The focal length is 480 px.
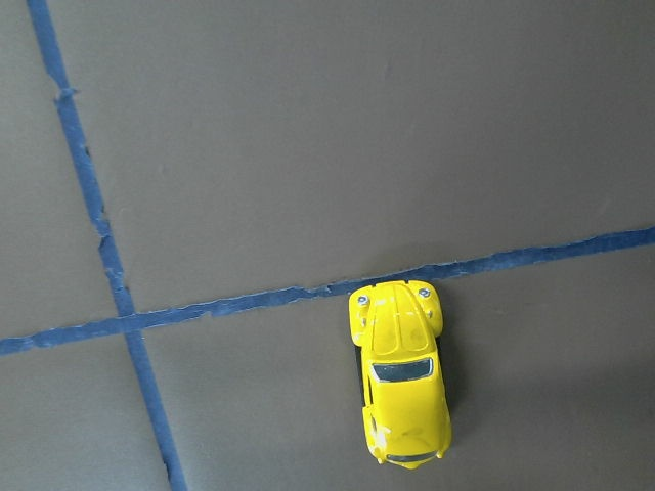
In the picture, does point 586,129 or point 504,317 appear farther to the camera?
point 504,317

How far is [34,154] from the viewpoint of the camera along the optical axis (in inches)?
9.76

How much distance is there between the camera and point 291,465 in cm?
28.6

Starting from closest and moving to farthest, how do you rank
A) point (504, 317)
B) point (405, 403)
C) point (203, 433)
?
point (405, 403) < point (504, 317) < point (203, 433)

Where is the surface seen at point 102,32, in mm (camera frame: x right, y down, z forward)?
(-111, -106, 234)

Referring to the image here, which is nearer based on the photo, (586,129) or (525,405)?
(586,129)

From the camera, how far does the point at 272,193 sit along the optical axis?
0.249 meters

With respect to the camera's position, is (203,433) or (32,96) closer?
(32,96)

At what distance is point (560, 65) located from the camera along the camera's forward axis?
9.07 inches

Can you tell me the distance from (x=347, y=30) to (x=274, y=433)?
22.5 cm

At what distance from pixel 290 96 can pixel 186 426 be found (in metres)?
0.197

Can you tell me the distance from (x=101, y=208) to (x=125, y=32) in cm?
9.0

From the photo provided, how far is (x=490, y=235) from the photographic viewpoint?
0.821 feet

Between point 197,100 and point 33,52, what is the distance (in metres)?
0.085

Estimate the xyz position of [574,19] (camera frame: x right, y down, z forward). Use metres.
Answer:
(0.117, -0.109, 0.226)

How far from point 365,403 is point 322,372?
36 mm

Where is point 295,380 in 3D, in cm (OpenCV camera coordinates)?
(-1.9, 7.6, 27.3)

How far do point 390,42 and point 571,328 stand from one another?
18.0 cm

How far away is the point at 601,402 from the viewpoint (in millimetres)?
270

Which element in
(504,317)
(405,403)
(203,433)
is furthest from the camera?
(203,433)

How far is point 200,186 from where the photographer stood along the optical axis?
0.249 m

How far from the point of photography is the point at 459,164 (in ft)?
0.795

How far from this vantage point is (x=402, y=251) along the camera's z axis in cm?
25.4
